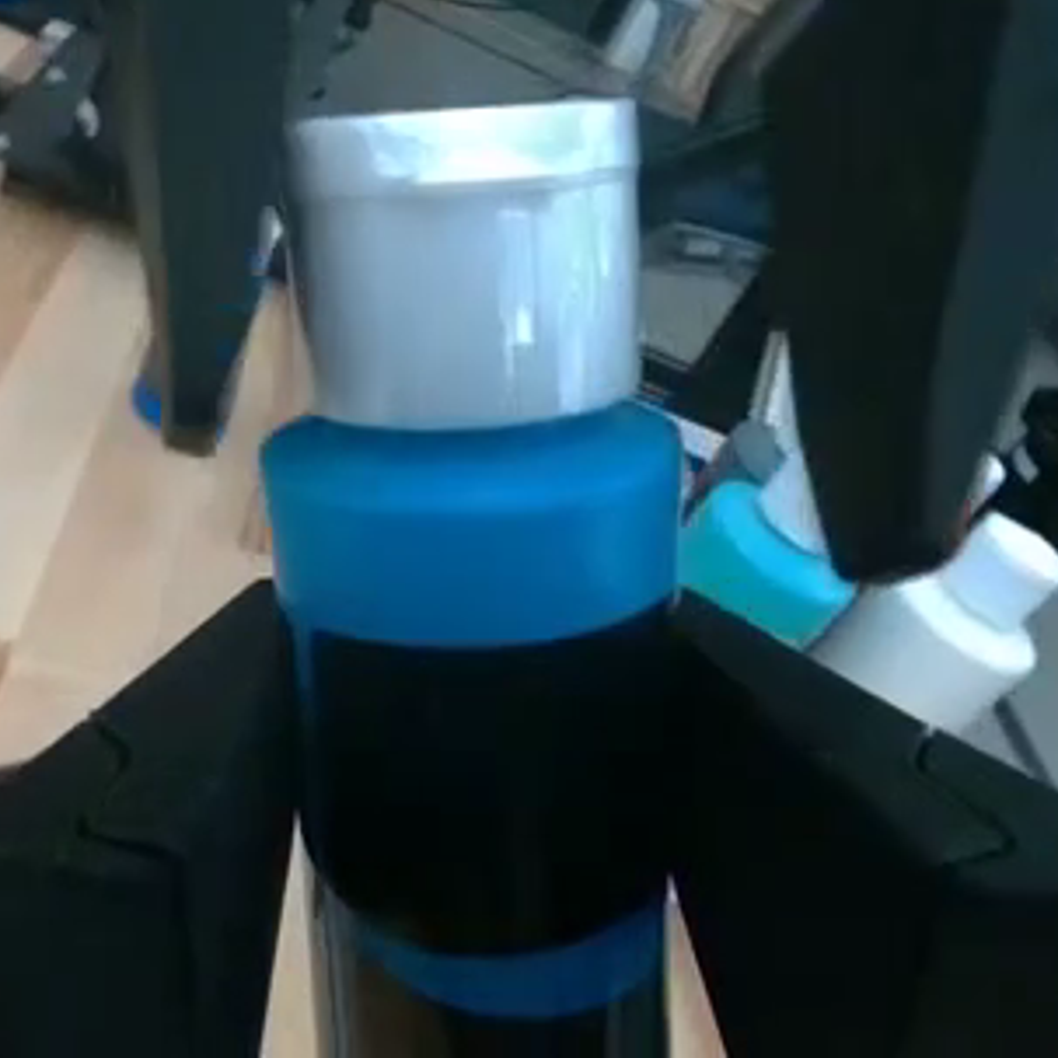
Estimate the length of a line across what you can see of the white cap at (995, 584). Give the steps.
Physical span ~ 2.9 cm
Edges: (974, 612), (1035, 536)
Apparent span = sqrt((1035 - 974)**2 + (612 - 536)**2) = 97 px
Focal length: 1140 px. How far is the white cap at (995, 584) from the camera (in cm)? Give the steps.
Depth = focal length * physical span / apparent span = 1140 * 2.9 / 97 = 34.1 cm
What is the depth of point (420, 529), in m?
0.078
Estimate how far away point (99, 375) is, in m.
0.490
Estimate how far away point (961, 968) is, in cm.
5.7
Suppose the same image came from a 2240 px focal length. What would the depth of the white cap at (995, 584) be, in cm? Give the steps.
Depth = focal length * physical span / apparent span = 2240 * 2.9 / 97 = 67.0 cm
